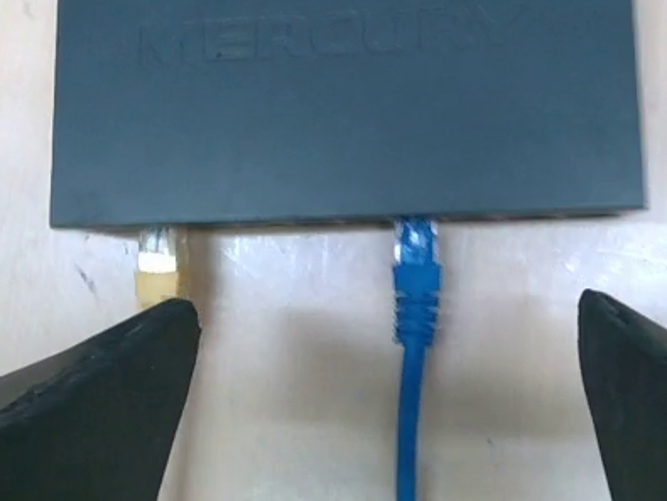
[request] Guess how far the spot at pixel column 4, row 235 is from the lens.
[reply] The camera depth at the spot at pixel column 4, row 235 is 8.5 inches.
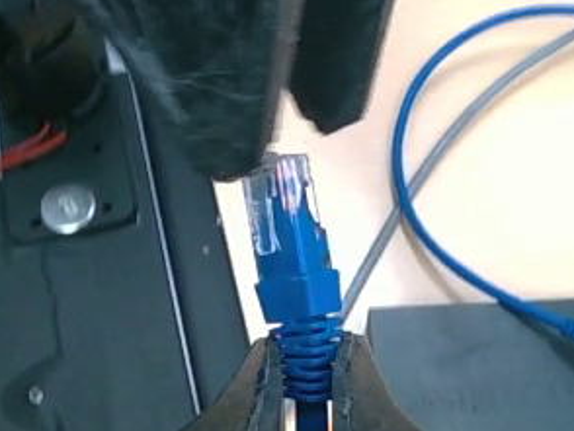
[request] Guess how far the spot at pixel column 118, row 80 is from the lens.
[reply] The camera depth at the spot at pixel column 118, row 80 is 18.8 inches.
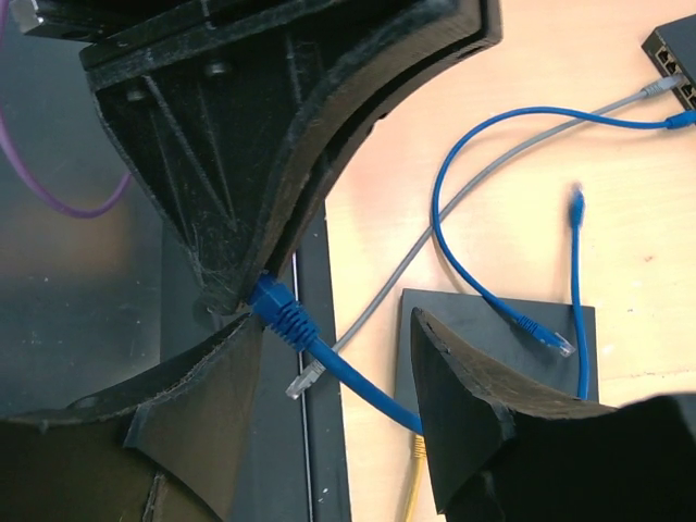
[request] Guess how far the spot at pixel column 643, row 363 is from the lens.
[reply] The camera depth at the spot at pixel column 643, row 363 is 14.0 inches.
